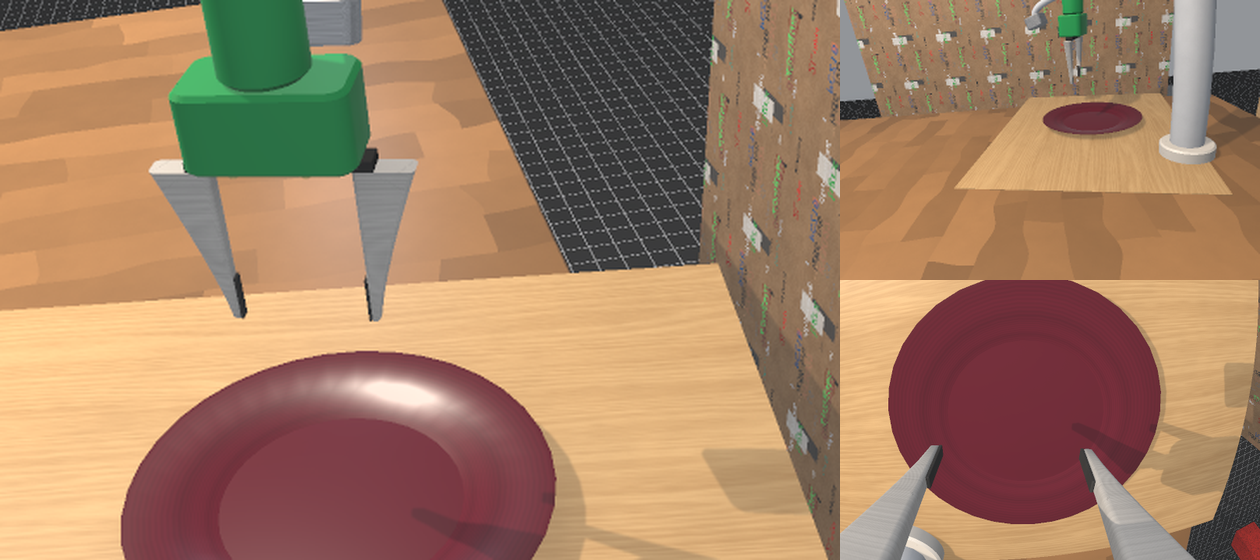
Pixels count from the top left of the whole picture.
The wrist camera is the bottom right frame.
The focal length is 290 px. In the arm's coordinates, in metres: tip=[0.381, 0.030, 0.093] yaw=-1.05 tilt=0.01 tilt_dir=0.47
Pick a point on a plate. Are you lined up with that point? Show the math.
Plate: pixel (1024, 396)
Where the gripper would land: (1013, 383)
Error right in the picture: about 0.009 m
Error up in the picture: about -0.011 m
Picture right, in the arm's axes = (cos(yaw), sin(yaw)) = (cos(-1.05), sin(-1.05)) = (0.498, -0.867)
Picture up, in the arm's axes = (-sin(yaw), cos(yaw)) = (0.867, 0.498)
Move = error right * picture right + error up * picture up = 0.009 * (0.498, -0.867) + (-0.011) * (0.867, 0.498) = (-0.005, -0.013) m
New position = tip + move = (0.381, 0.030) + (-0.005, -0.013) = (0.376, 0.017) m
Length of the move = sqrt((-0.005)^2 + (-0.013)^2) = 0.014 m
Lined up (within 0.02 m)? 0.014 < 0.02, so yes
